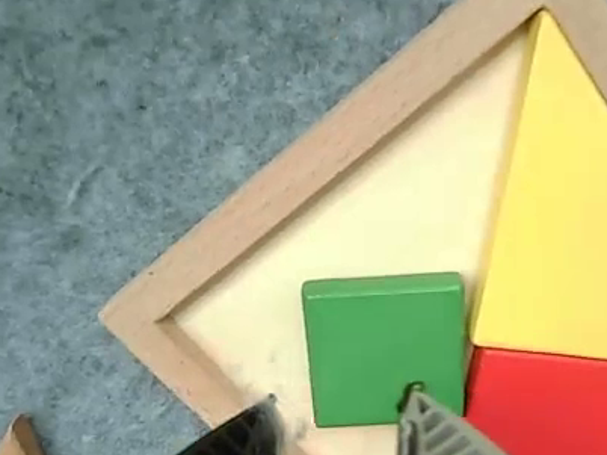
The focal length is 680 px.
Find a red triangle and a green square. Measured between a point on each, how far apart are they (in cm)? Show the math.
Red triangle: pixel (576, 419), depth ≈ 16.0 cm
Green square: pixel (381, 334), depth ≈ 15.1 cm
Difference across the image ≈ 5.1 cm
Depth difference = 16.0 − 15.1 = 0.9 cm
Straight-line distance = √(difference across the image² + depth difference²) = √(5.1² + 0.9²) = 5.2 cm
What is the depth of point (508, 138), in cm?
14.0
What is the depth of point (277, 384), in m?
0.167
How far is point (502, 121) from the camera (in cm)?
14.0
